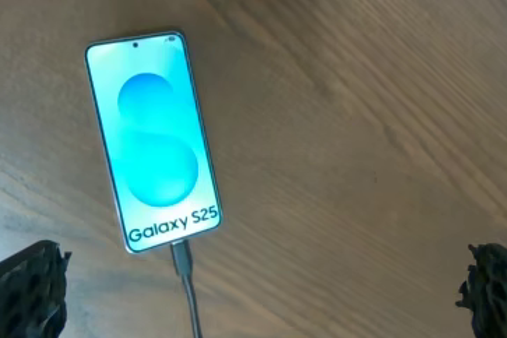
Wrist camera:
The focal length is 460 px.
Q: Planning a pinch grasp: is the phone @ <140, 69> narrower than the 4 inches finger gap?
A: Yes.
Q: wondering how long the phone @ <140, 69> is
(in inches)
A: Approximately 5.6 inches.
